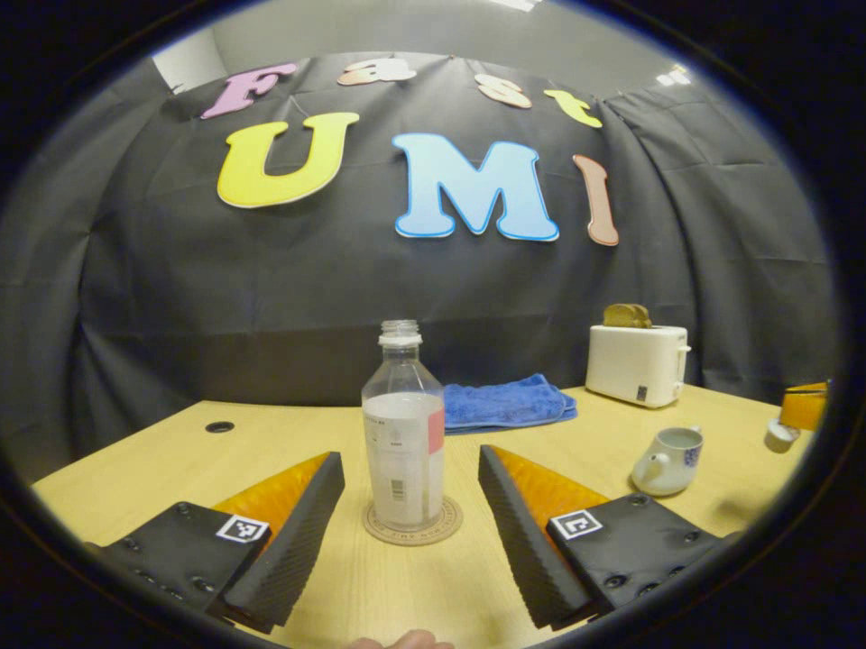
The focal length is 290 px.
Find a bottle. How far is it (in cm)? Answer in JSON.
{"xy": [404, 413], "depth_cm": 17.5}
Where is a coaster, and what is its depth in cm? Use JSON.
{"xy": [440, 530], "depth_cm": 18.6}
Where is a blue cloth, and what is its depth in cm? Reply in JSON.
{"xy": [516, 404], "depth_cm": 42.8}
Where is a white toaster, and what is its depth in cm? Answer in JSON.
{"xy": [637, 357], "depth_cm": 39.4}
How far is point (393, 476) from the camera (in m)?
0.18
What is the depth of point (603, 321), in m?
0.55
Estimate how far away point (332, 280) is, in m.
0.50
